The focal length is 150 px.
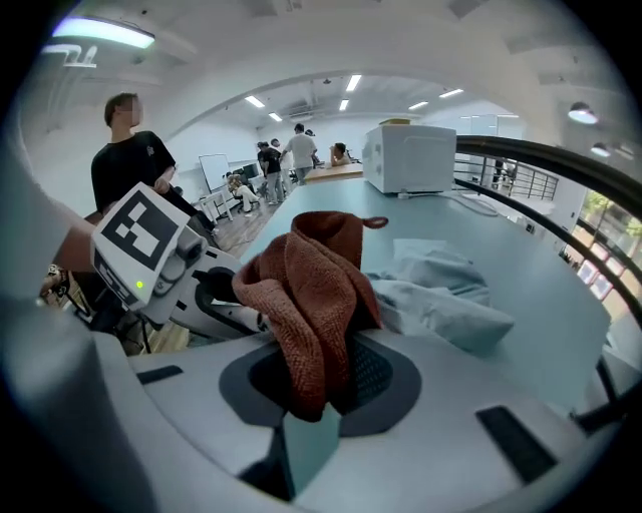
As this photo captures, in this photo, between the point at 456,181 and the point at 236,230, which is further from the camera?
the point at 236,230

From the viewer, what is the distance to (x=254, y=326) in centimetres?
14.8

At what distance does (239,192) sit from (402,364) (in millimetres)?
4594

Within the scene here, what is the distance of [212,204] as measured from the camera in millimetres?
3233

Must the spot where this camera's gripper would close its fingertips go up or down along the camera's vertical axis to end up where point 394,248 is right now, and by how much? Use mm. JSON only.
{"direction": "up", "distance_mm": 58}

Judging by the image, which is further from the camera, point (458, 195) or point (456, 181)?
point (456, 181)

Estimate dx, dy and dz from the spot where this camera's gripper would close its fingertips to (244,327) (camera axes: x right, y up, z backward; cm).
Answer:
(-8.3, -3.2, -4.3)

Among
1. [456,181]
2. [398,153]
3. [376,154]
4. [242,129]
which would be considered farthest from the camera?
[242,129]

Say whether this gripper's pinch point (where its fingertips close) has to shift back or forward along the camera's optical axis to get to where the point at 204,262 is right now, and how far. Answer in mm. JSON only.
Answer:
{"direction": "forward", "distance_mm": 41}

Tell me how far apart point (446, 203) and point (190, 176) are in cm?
463.5

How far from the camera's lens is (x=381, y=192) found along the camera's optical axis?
592 mm

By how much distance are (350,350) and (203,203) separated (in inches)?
149.24

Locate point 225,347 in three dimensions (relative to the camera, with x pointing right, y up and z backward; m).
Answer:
(-0.050, -0.048, -0.061)

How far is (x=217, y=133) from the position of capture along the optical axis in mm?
3314

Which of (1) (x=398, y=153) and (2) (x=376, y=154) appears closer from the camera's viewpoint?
(1) (x=398, y=153)

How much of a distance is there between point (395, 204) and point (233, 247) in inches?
98.27

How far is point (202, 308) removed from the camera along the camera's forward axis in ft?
0.407

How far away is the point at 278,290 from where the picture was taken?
0.302ft

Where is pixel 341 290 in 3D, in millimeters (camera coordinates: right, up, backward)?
(10, -23, -88)

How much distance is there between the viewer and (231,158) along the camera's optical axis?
13.063ft

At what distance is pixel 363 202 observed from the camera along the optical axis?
0.517 m

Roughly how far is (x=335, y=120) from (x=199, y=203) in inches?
204.29

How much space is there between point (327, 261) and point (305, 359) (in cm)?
5.8

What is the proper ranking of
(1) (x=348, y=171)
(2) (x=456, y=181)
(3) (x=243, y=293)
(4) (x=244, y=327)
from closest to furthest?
(3) (x=243, y=293), (4) (x=244, y=327), (2) (x=456, y=181), (1) (x=348, y=171)

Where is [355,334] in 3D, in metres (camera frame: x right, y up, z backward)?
(0.019, -0.051, -0.086)

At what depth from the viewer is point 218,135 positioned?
132.65 inches

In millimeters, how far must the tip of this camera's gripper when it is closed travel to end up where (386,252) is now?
214
